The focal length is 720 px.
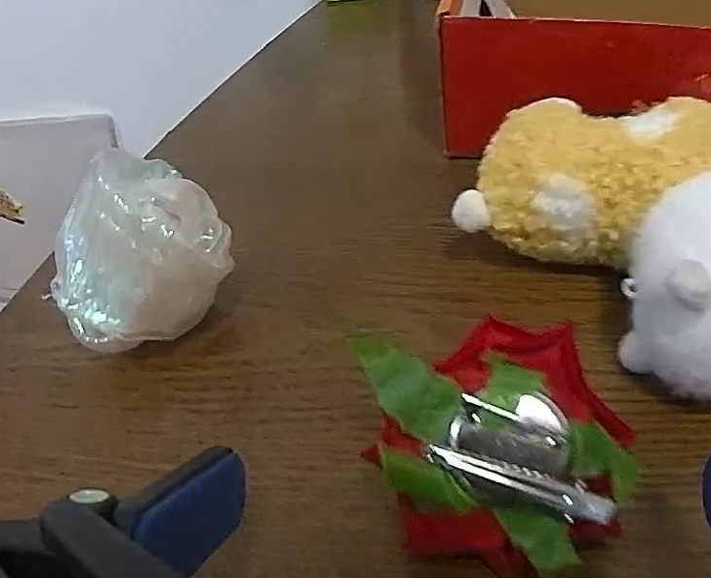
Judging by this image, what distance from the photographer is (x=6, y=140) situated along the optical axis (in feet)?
3.303

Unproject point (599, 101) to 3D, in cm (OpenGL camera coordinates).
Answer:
(11.0, 8.7, -30.9)

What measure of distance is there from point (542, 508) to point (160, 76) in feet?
2.833

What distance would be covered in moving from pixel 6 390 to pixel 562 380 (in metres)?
0.195

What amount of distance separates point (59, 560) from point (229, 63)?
2.766 ft

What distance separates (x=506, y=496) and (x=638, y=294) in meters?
0.081

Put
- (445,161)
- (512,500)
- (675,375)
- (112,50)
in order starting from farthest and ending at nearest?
1. (112,50)
2. (445,161)
3. (675,375)
4. (512,500)

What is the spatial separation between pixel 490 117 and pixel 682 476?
0.203m

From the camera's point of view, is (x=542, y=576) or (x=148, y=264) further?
(x=148, y=264)

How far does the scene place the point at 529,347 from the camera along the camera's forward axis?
0.537ft

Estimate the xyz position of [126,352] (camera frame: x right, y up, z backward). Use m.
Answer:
(-0.084, -0.023, -0.252)

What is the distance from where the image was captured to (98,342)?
0.746ft

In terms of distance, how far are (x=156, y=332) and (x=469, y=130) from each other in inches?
7.13

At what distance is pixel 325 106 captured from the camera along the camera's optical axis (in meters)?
0.428

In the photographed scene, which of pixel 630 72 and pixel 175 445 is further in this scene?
pixel 630 72

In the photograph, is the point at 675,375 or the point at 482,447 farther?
the point at 675,375

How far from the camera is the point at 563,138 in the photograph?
0.239 meters

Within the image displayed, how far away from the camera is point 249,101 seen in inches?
17.75

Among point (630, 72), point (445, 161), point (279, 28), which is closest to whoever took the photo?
point (630, 72)

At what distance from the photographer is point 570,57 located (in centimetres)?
30.0

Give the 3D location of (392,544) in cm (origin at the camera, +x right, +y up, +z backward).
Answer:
(0.8, -6.4, -17.4)

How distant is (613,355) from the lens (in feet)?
0.720

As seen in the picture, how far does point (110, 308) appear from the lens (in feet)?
0.733
